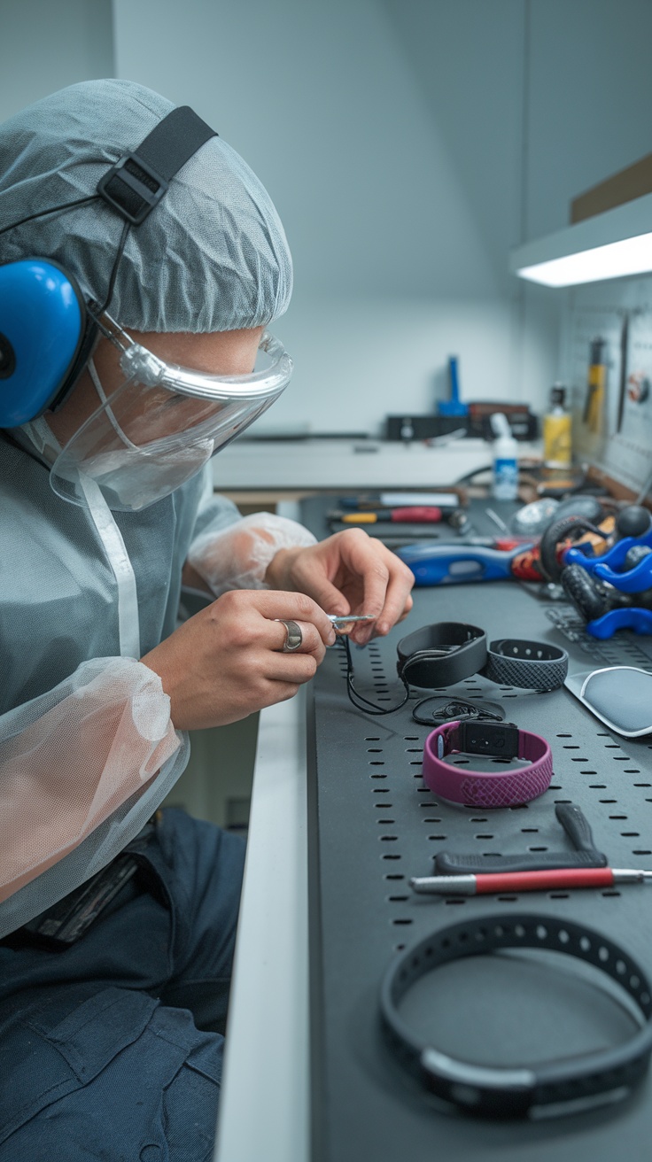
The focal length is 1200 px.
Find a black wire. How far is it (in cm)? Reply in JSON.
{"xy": [416, 717], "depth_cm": 90.8}
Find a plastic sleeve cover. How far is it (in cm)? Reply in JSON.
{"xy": [244, 551], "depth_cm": 121.0}
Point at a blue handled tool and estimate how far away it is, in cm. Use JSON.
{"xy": [458, 562], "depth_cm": 123.9}
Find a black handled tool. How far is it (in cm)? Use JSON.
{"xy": [533, 857], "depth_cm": 72.6}
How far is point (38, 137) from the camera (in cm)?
83.9
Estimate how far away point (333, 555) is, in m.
1.105
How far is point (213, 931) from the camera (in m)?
1.015
